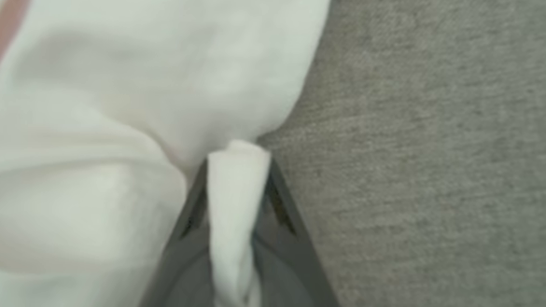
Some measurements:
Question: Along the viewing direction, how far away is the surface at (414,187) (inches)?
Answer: The depth is 3.8 in.

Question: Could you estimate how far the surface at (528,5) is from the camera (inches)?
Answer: The surface at (528,5) sits about 4.0 in away.

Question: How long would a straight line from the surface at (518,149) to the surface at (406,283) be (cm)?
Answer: The distance is about 3.5 cm.

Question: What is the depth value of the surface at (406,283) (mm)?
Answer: 96 mm.

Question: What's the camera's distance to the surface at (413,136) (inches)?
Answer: Around 3.9 in.

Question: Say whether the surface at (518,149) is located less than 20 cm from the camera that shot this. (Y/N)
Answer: Y

